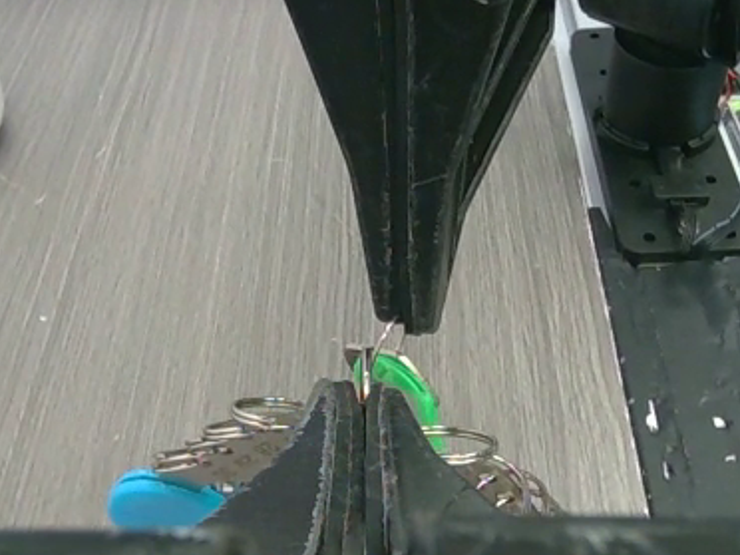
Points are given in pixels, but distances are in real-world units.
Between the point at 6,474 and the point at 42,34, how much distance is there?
0.374 metres

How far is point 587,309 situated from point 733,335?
0.220 feet

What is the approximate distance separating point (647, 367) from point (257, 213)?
0.225m

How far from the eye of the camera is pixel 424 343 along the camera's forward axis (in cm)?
37.6

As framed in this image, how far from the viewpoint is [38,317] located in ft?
1.346

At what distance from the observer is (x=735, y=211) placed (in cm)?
40.1

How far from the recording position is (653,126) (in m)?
0.416

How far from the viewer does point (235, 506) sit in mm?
87

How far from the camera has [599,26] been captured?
1.691 ft

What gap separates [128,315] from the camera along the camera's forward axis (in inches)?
15.97

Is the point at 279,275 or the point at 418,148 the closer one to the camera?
the point at 418,148

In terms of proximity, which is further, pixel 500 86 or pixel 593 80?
pixel 593 80

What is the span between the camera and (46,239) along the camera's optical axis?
0.448 m

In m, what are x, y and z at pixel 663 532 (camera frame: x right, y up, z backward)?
(0.013, -0.011, -0.034)

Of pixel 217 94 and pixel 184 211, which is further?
pixel 217 94

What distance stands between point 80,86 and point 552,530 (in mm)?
569

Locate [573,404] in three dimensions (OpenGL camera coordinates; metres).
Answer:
(0.091, -0.057, -0.346)

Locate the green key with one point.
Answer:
(408, 384)
